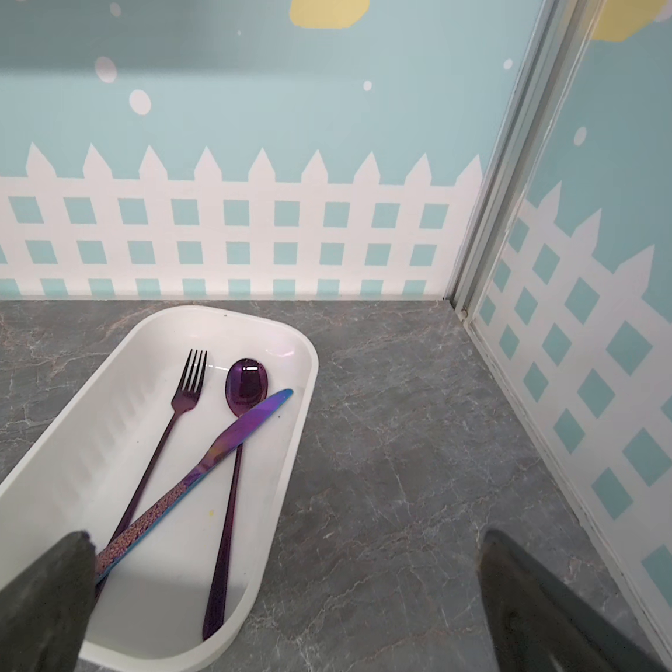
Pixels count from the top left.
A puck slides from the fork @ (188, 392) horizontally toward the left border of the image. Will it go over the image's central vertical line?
No.
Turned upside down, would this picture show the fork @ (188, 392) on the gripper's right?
Yes.
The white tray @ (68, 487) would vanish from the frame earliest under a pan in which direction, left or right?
Right.
